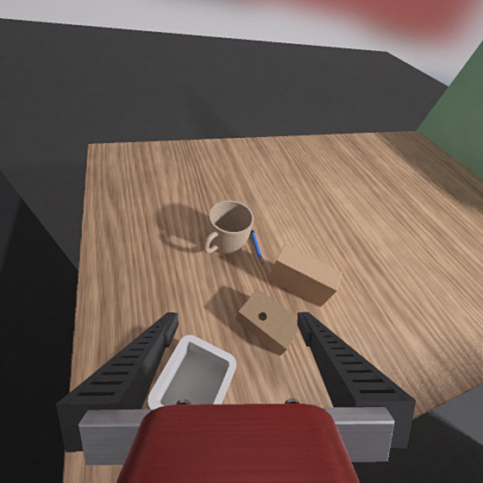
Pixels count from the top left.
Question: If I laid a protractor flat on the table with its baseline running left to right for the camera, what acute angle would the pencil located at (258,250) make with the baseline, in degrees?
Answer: 78 degrees

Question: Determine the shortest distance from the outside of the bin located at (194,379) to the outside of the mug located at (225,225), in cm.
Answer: 15.1 cm

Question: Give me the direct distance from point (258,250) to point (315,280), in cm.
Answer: 13.4 cm

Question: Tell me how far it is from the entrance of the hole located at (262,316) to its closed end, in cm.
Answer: 1.3 cm

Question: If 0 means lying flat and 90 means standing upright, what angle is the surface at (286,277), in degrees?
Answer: 90 degrees

